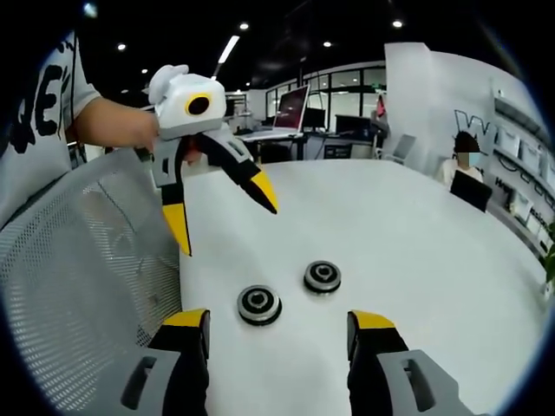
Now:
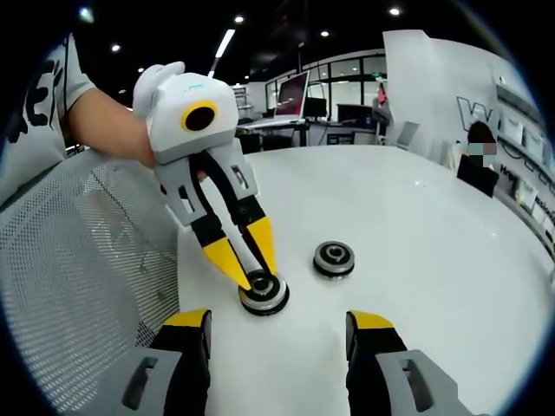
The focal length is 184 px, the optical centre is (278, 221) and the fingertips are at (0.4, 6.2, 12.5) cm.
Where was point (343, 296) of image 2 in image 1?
[331, 310]
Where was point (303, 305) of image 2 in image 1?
[295, 317]
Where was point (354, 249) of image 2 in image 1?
[341, 268]
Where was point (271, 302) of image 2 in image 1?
[266, 314]
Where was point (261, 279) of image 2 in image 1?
[257, 294]
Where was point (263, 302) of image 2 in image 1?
[258, 314]
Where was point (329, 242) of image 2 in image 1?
[319, 261]
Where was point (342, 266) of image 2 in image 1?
[329, 284]
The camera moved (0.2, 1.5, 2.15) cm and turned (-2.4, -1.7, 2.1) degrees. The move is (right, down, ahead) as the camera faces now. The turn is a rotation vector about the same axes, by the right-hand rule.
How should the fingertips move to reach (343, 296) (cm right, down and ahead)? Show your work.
Match in image 1: (331, 310)
Lens distortion: too large to triangulate
Depth ≈ 15.6 cm
Right of the camera ≈ 6.2 cm
Down from the camera ≈ 7.1 cm
Offset = (right, down, depth) - fingertips = (6.2, 7.1, 15.6) - (0.4, 6.2, 12.5) = (5.8, 0.9, 3.1) cm
If I closed now, would that point be between the fingertips? no
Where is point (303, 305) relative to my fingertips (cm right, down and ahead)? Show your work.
Match in image 1: (295, 317)
Lens distortion: small
Without the rotation = (295, 317) rotated by (2.4, 1.7, -2.1) degrees = (303, 307)
Shift in y = 307 - 305 = 2 px, too small to triangulate
Depth ≈ 15.2 cm
Right of the camera ≈ 2.2 cm
Down from the camera ≈ 7.5 cm
Offset = (right, down, depth) - fingertips = (2.2, 7.5, 15.2) - (0.4, 6.2, 12.5) = (1.8, 1.3, 2.7) cm
If I closed now, would that point be between the fingertips? no
